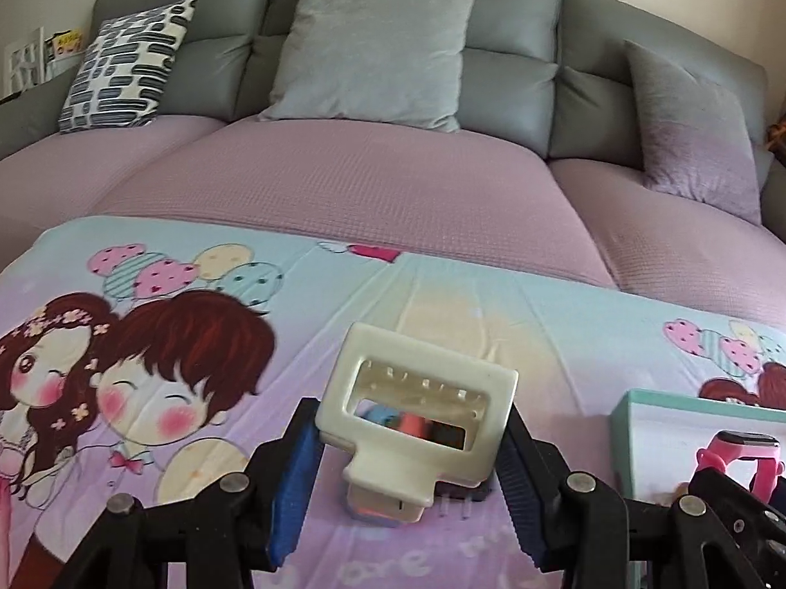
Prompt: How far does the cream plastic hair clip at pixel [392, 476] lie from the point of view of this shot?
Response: 9.5 cm

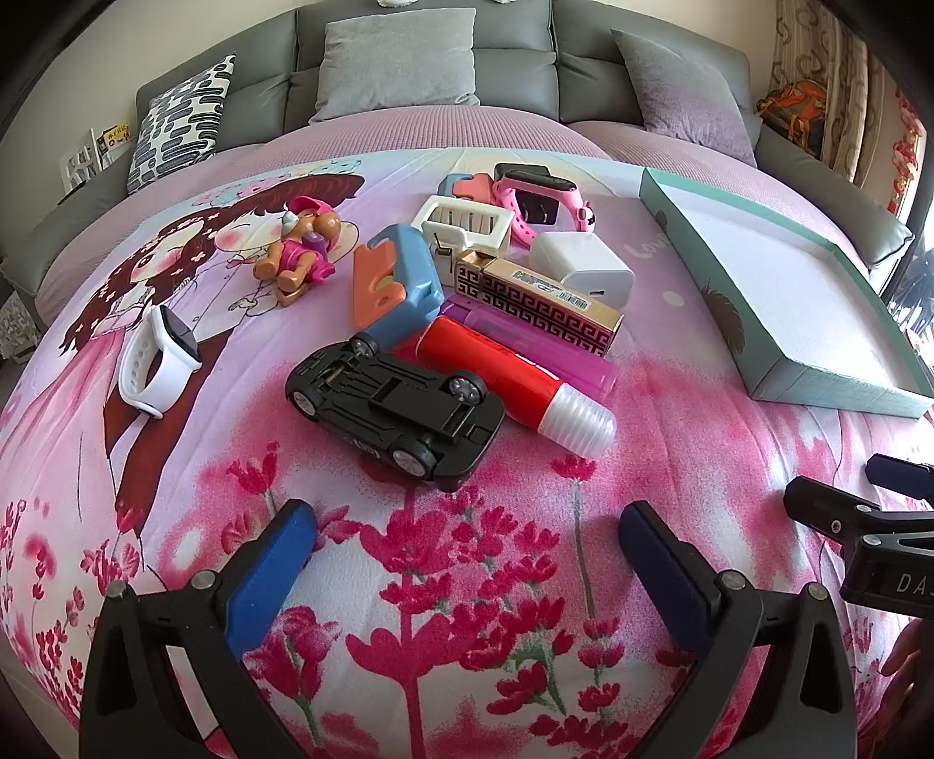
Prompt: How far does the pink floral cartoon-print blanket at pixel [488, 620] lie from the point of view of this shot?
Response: 8.6 cm

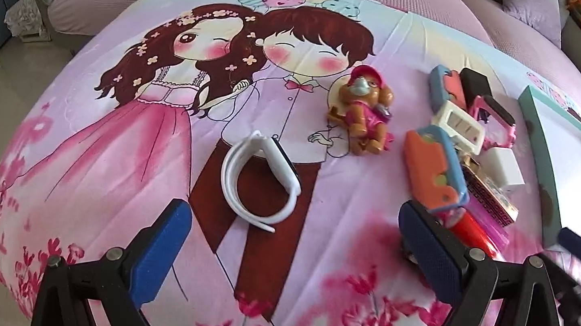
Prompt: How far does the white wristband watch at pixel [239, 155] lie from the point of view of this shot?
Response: 15.7 cm

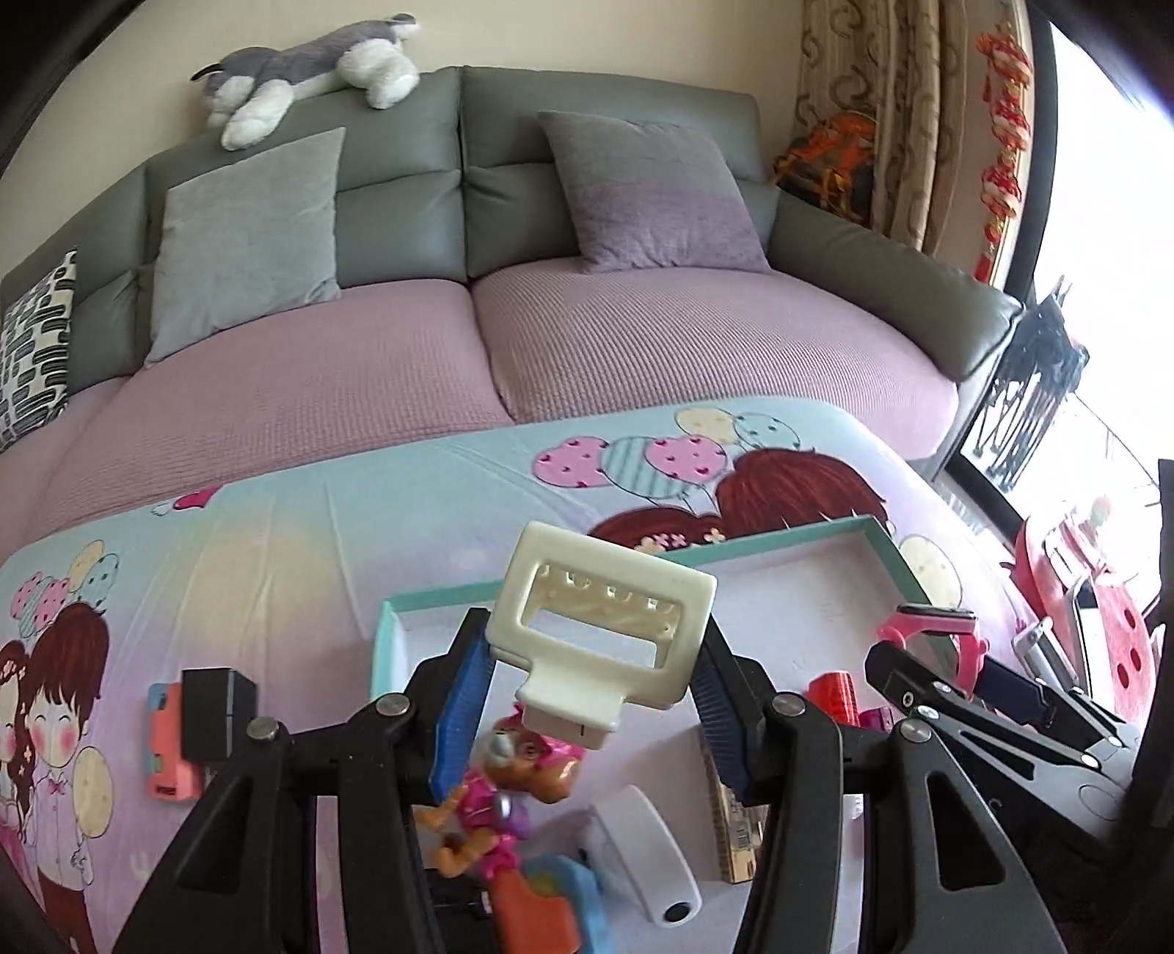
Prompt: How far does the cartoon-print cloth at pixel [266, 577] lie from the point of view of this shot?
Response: 23.0 cm

